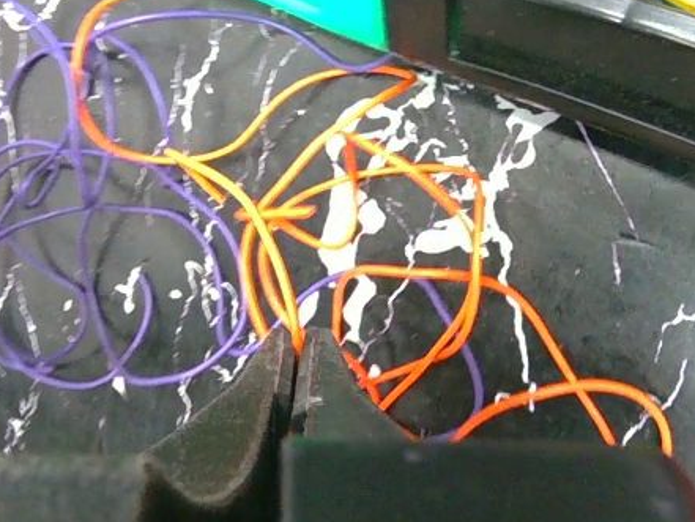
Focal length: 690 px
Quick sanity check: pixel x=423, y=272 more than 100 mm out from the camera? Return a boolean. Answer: true
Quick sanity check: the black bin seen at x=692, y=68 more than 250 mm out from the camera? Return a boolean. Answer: false
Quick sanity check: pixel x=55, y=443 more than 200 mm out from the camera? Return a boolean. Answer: true
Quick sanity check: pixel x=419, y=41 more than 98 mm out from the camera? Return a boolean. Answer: true
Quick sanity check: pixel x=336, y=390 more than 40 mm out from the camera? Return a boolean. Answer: true
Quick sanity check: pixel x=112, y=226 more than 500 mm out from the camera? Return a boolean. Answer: false
